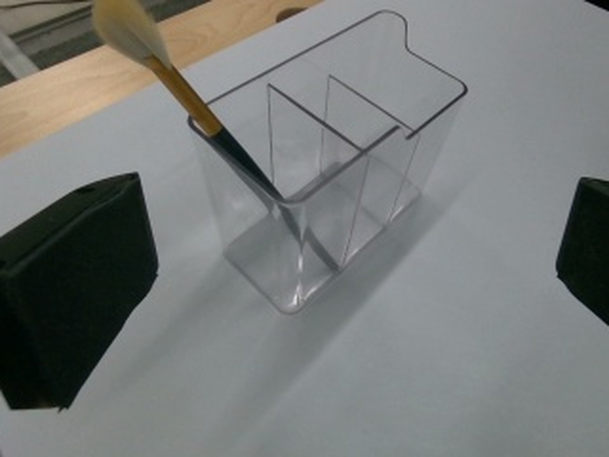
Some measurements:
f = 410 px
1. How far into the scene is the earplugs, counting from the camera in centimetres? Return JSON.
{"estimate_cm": null}
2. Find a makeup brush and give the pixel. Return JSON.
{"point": [179, 88]}
